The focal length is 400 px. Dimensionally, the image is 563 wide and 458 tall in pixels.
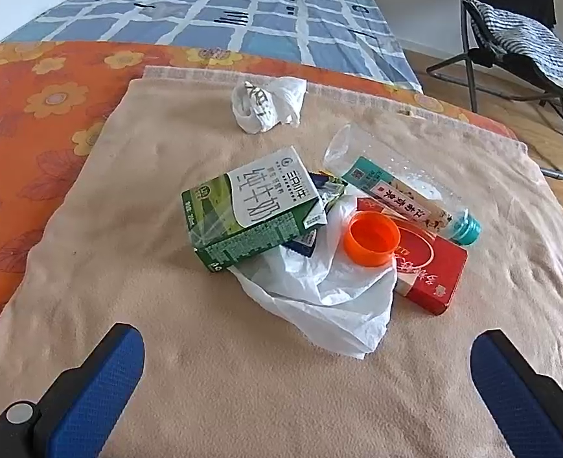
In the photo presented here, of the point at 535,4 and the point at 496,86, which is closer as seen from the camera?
the point at 535,4

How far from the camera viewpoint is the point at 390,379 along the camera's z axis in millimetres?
295

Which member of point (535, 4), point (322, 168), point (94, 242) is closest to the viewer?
point (94, 242)

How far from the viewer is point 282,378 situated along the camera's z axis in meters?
0.285

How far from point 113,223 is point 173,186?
75mm

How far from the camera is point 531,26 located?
117.7 cm

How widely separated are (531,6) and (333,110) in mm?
1469

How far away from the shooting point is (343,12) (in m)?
1.090

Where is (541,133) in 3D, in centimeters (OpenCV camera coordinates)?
(115.5, -42.1, 147.1)

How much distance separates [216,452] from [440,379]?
0.188 m

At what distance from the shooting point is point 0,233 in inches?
13.14

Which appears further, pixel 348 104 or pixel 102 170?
pixel 348 104

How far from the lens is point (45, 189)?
1.259ft

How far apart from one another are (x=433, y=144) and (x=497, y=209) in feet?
0.443

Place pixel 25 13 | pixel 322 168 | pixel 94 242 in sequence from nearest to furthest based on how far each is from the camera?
1. pixel 94 242
2. pixel 322 168
3. pixel 25 13

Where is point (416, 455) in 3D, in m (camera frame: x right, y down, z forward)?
(0.099, 0.172, 0.255)

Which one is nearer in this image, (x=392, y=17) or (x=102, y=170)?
(x=102, y=170)

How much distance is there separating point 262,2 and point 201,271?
98.4 centimetres

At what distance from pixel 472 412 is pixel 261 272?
0.215 metres

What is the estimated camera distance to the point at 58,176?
399 mm

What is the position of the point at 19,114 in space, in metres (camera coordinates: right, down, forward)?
(-0.381, -0.160, 0.470)

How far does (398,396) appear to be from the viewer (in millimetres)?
286

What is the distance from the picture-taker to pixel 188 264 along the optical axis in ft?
1.103
